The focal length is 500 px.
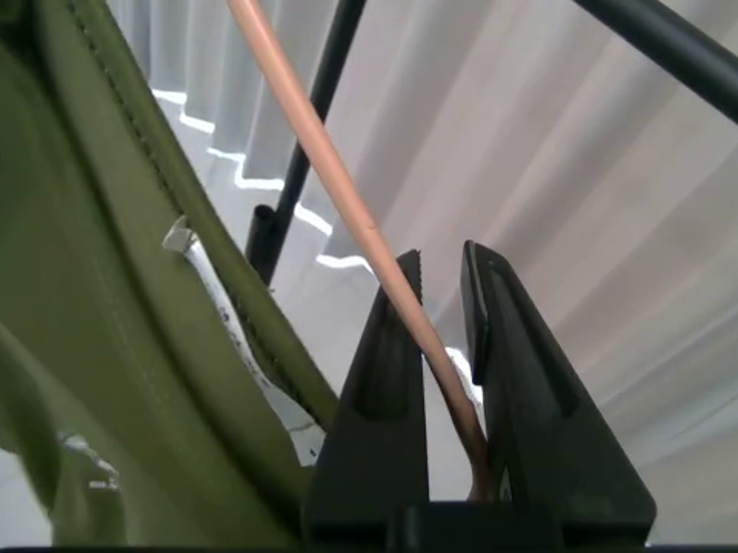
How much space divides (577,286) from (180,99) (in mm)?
1483

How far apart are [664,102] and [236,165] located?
1328mm

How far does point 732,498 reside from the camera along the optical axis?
3.509ft

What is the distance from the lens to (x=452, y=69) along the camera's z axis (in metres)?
1.14

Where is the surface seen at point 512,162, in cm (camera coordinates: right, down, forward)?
(32.9, -26.3, 111.9)

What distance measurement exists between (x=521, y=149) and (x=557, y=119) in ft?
0.35

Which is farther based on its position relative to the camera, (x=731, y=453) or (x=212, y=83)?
(x=212, y=83)

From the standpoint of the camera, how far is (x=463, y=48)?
110.1cm

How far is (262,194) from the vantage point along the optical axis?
168.6 cm

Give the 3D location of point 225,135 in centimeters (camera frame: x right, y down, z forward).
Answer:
(-48.5, -47.6, 170.8)

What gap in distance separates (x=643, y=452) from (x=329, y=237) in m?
1.02

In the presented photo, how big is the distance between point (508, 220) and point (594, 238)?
0.20 meters

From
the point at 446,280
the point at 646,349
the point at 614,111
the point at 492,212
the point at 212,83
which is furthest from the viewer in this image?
the point at 212,83

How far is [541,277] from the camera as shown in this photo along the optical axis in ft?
3.92

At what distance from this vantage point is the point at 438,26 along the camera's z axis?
1.07 meters

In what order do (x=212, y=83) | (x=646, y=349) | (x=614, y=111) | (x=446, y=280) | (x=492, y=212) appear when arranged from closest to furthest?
1. (x=614, y=111)
2. (x=646, y=349)
3. (x=492, y=212)
4. (x=446, y=280)
5. (x=212, y=83)

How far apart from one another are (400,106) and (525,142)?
0.32 m

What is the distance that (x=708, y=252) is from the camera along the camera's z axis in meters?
0.91

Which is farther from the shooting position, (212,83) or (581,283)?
(212,83)

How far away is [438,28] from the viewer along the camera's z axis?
107.0 cm

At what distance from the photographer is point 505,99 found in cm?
107.0

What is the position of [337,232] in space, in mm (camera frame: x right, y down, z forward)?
(-95, -133, 1522)

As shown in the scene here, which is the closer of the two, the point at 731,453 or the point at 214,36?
the point at 731,453
